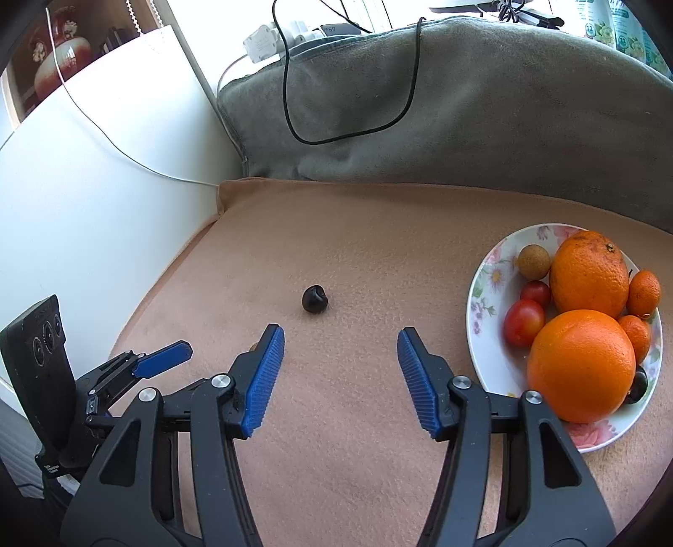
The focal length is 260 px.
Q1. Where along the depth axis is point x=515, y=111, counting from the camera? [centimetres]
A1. 15.4 cm.

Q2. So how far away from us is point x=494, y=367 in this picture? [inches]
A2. 5.1 in.

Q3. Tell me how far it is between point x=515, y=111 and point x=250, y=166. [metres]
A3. 0.409 m.

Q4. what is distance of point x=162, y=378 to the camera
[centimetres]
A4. 22.7 cm.

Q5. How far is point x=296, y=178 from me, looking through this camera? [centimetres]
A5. 39.1 cm.

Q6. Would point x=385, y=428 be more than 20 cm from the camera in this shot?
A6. No.

